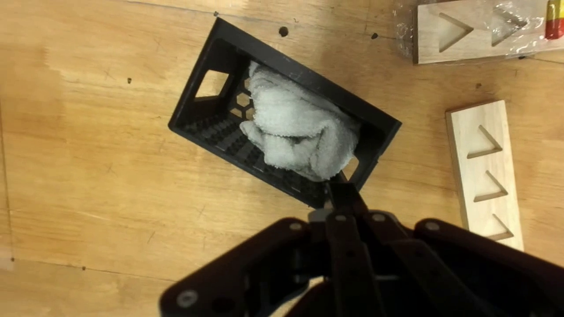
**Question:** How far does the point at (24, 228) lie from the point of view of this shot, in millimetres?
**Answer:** 381 mm

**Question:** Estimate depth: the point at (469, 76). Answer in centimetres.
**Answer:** 32.8 cm

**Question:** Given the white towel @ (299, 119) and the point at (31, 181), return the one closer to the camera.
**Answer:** the white towel @ (299, 119)

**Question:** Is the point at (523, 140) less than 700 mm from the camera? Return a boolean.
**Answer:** true

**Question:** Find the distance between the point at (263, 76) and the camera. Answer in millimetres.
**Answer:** 250 mm

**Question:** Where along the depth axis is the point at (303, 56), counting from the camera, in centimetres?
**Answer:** 32.9 cm

